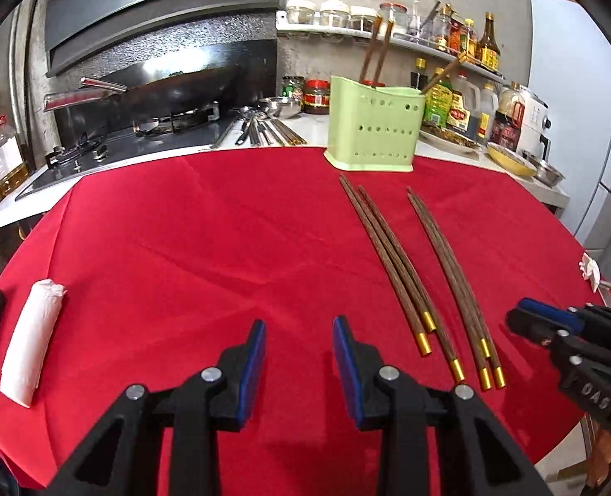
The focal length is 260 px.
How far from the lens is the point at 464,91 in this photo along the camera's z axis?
659 mm

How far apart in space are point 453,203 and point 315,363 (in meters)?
0.299

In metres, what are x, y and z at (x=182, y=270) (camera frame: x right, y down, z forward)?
(-0.103, 0.017, 0.195)

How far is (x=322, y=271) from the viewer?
20.3 centimetres

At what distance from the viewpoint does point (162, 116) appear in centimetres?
48.5

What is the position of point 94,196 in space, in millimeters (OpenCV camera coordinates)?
(-341, -91, 304)

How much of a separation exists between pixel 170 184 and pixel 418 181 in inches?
14.31

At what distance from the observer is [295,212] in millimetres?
267

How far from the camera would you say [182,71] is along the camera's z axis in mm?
617

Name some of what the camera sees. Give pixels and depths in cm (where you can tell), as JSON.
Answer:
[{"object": "white rolled cloth", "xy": [32, 338]}, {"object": "pale green perforated utensil holder", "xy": [372, 125], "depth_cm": 32.3}, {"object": "wok", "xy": [163, 94], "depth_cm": 40.5}]

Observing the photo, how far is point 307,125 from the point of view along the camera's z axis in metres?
0.601

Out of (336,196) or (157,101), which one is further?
(157,101)

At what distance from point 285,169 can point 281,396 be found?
0.300m

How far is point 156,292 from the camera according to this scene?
175 mm

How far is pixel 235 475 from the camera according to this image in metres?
0.087

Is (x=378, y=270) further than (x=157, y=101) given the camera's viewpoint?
No

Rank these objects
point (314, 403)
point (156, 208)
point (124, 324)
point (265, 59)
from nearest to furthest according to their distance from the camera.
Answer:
1. point (314, 403)
2. point (124, 324)
3. point (156, 208)
4. point (265, 59)

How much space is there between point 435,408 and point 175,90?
0.609 metres
